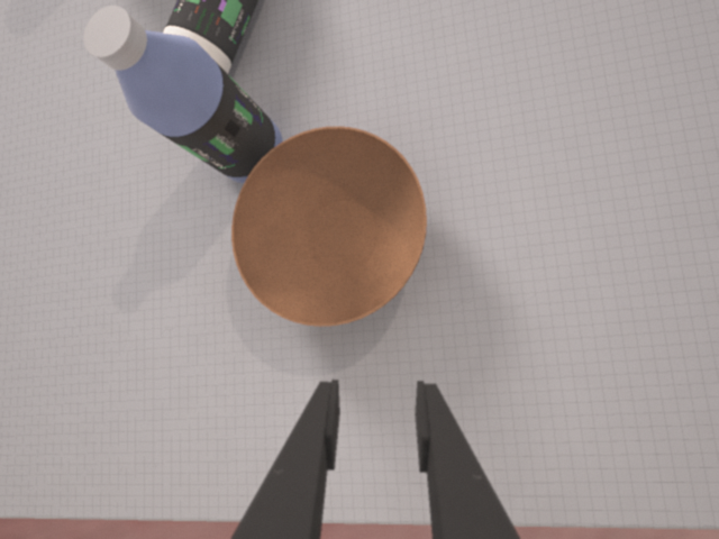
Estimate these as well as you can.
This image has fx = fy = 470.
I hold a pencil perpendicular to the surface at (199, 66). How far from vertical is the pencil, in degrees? 61
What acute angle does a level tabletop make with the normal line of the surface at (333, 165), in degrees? 51
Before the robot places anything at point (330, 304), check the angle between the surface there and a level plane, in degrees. 40
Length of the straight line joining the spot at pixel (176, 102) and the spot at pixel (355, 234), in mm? 156
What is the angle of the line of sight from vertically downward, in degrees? 17
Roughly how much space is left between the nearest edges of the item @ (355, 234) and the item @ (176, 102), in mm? 16
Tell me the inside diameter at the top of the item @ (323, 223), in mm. 141
